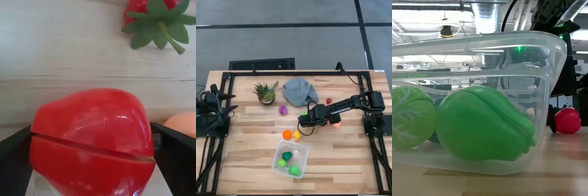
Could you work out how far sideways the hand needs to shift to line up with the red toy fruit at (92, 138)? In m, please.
0.004 m to the left
